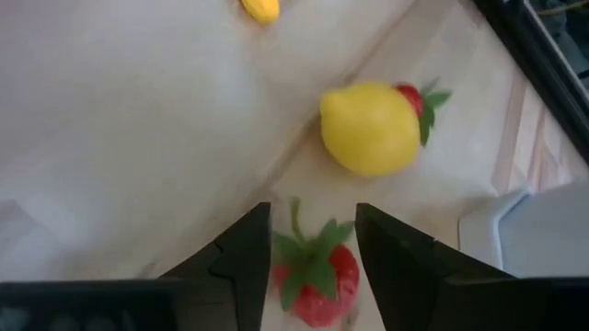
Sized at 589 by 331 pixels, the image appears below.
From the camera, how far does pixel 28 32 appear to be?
10.4cm

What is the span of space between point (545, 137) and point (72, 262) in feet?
1.403

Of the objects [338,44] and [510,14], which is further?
[510,14]

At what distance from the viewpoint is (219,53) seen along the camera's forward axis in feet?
0.464

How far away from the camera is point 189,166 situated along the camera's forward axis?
0.120 meters

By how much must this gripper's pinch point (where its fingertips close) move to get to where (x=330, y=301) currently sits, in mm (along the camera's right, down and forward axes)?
(4, 33, 3)

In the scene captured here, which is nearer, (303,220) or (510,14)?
(303,220)

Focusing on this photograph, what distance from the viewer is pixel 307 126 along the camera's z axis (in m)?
0.157

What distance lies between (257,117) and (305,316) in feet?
0.291

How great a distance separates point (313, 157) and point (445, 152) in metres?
0.121

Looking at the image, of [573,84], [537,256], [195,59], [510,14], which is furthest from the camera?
[573,84]

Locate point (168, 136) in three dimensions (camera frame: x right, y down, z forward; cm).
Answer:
(-4.9, -1.1, 11.9)

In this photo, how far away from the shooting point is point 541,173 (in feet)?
0.984

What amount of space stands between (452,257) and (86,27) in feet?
0.475

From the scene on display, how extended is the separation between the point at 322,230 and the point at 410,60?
0.524ft

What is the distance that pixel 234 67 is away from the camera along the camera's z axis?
0.471 feet

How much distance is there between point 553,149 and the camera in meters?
0.334

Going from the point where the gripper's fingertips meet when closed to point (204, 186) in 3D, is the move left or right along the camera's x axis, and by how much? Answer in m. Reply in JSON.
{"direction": "left", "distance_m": 0.046}

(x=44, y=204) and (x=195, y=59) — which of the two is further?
(x=195, y=59)

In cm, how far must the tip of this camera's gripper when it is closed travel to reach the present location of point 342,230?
4.6

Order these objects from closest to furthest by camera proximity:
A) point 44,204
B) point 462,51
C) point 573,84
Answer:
point 44,204 < point 462,51 < point 573,84

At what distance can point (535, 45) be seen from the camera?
345 mm

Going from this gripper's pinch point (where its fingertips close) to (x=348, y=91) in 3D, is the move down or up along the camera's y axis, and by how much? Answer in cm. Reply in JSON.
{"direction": "up", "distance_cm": 5.2}

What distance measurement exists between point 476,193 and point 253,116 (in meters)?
0.183

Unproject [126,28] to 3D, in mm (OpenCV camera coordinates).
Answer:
(-68, -55, 122)

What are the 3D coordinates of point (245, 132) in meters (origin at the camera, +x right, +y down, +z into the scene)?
(-0.022, -0.014, 0.137)

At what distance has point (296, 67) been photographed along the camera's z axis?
0.165 metres
